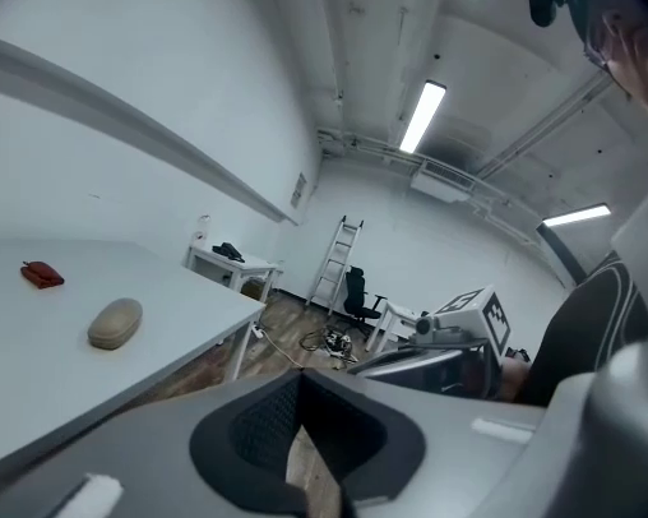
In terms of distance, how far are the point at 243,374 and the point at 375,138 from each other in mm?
3617

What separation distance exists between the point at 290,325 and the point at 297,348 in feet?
1.72

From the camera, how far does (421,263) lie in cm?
350.2

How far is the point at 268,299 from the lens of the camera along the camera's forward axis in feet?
9.92

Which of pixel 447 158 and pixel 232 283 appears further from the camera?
pixel 447 158

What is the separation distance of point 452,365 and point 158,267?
3.408ft

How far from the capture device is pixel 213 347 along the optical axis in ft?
4.40

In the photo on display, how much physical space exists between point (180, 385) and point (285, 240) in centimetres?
288.8

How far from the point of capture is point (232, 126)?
1270 millimetres

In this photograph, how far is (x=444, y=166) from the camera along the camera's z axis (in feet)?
8.98

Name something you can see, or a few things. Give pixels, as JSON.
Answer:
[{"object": "case", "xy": [114, 323]}]

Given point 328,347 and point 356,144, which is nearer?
point 328,347

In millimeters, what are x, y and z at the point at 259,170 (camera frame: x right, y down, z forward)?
(-645, -927, 1847)

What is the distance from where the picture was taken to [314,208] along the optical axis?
12.299 feet

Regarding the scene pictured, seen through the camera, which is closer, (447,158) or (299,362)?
(299,362)

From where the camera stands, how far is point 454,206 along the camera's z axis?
3.52 meters

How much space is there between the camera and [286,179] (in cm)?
251.6

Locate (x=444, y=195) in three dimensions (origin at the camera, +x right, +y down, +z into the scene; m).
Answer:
(2.208, -1.184, 3.231)
